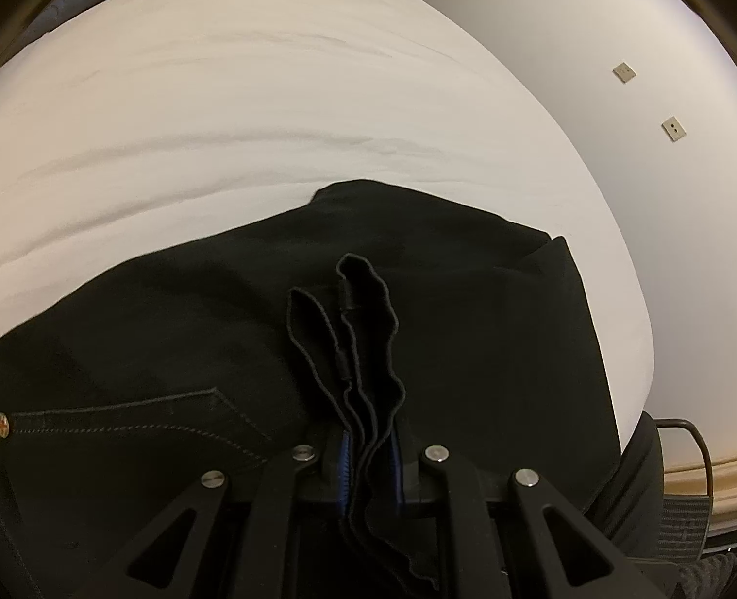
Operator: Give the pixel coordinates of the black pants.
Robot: (464, 332)
